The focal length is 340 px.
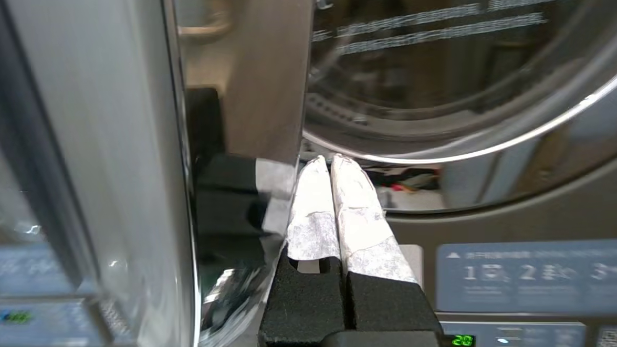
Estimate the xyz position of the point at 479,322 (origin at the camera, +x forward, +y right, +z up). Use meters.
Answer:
(0.405, 0.205, -0.178)

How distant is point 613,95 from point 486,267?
0.200m

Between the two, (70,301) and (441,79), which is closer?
(441,79)

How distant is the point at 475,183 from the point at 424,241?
3.29 inches

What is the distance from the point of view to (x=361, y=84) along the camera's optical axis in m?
0.333

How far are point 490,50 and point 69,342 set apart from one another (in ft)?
2.536

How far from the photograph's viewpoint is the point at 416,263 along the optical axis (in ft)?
1.277

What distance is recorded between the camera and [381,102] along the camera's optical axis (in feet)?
1.100

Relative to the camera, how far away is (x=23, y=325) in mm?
583

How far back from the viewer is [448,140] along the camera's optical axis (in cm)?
33.1

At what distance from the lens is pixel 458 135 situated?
0.329 meters

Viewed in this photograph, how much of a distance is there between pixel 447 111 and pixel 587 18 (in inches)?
4.95

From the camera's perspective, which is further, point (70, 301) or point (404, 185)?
point (70, 301)

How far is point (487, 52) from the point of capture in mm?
306

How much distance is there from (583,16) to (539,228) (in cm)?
19.8

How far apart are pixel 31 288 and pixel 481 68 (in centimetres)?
72.5

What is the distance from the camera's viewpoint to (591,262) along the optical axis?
0.356 m

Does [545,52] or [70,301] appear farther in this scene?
[70,301]

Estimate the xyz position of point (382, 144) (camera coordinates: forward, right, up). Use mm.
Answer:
(344, 73, 29)

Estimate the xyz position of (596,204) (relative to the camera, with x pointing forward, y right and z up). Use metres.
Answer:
(0.333, 0.280, -0.031)

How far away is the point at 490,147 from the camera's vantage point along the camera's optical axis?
1.057ft
